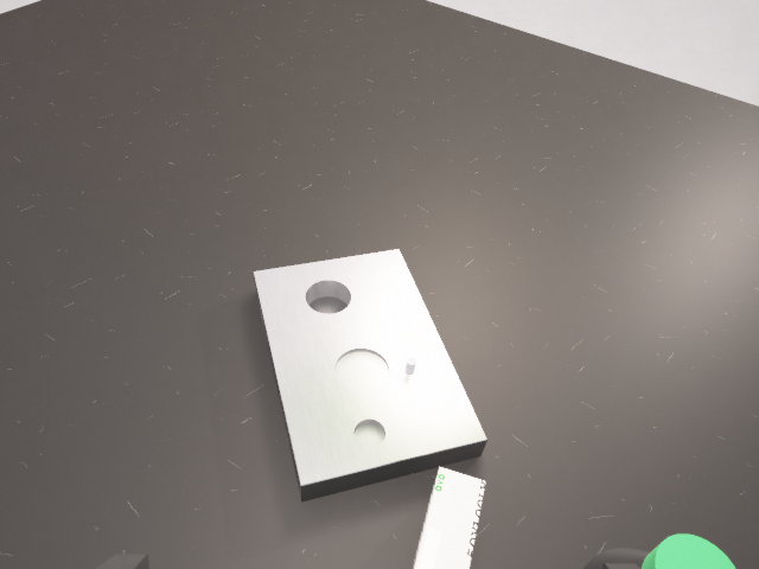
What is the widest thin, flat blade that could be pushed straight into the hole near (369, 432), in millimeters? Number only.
20

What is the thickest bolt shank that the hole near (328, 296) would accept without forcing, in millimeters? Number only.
36

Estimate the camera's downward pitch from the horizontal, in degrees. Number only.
46

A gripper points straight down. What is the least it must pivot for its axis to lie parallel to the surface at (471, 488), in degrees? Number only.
90

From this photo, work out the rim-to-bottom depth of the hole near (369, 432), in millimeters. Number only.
6

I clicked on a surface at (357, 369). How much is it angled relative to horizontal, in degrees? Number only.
0

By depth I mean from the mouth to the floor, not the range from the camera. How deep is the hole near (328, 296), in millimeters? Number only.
20

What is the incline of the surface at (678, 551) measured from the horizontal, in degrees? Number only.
0

